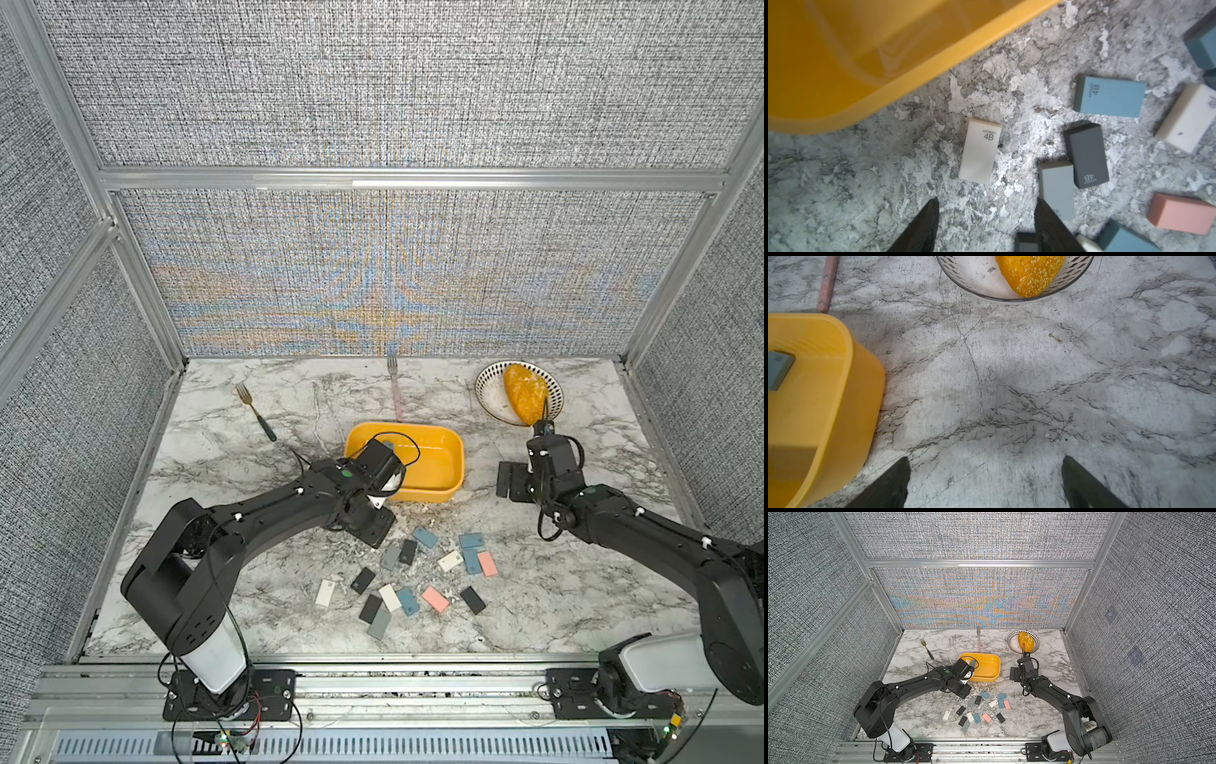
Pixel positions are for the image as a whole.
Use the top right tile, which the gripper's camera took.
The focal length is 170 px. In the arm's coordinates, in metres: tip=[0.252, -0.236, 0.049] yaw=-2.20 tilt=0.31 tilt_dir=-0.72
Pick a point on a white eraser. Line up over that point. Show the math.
White eraser: at (981, 151)
Where the gripper would land: (982, 177)
Error right in the picture ≈ -0.001 m
Error up in the picture ≈ 0.019 m
Picture right, in the arm's axes = (cos(yaw), sin(yaw)) = (cos(-2.20), sin(-2.20)) = (-0.589, -0.808)
Picture up, in the arm's axes = (-sin(yaw), cos(yaw)) = (0.808, -0.589)
Move = error right * picture right + error up * picture up = -0.001 * (-0.589, -0.808) + 0.019 * (0.808, -0.589) = (0.016, -0.010) m
Target = tip + move = (0.252, -0.236) + (0.016, -0.010) = (0.268, -0.246) m
Distance to move = sqrt(0.016^2 + (-0.010)^2) = 0.019 m
Lined up to begin with (within 0.02 m)? 0.019 < 0.02, so yes
